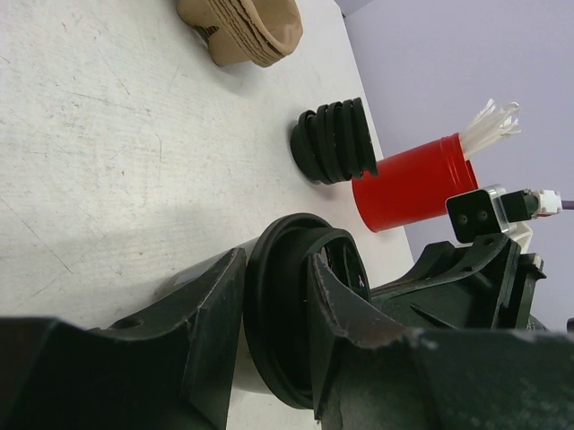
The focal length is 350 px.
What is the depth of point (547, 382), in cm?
3.0
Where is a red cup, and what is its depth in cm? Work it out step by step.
Pixel: (413, 185)
Opposite edges: (401, 152), (426, 219)
Size in pixels = sqrt((426 - 401)^2 + (219 - 152)^2) = 72 px
True size ≈ 10.1 cm
Distance = focal length * true size / size in pixels = 350 * 10.1 / 72 = 49.1 cm
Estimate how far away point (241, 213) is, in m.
0.29
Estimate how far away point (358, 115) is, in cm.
36.4
